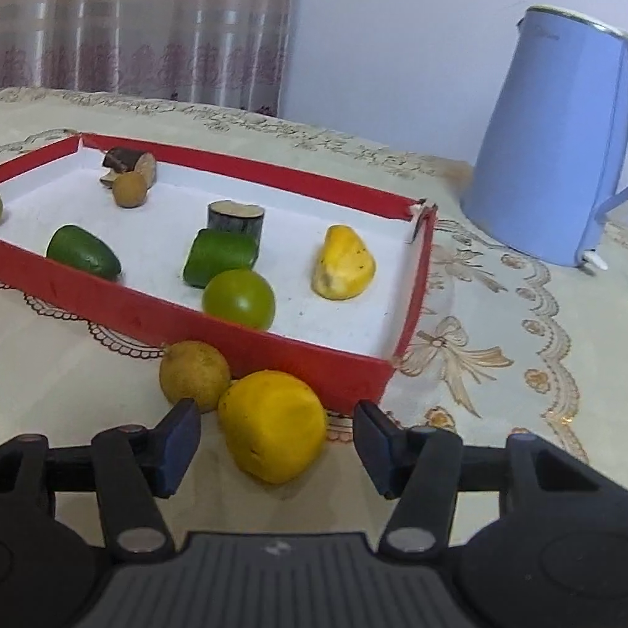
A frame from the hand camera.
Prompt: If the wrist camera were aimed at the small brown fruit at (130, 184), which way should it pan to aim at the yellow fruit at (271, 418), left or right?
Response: Right.

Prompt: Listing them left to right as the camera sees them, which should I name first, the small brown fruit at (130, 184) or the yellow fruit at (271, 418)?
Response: The small brown fruit.

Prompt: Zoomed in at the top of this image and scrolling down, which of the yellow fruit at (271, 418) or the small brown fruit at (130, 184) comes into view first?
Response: The small brown fruit.

